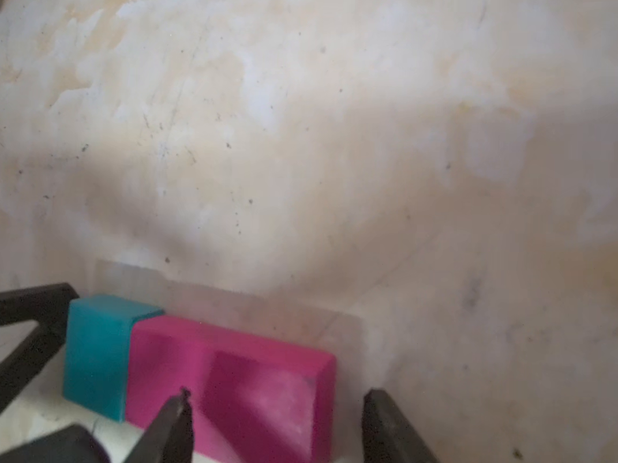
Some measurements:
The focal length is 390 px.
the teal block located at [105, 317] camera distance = 12.3 cm
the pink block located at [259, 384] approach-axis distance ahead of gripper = 0.6 cm
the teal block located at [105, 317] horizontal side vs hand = left
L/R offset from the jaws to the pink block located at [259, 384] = left by 0.3 cm
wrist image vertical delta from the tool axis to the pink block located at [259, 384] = up by 0.7 cm
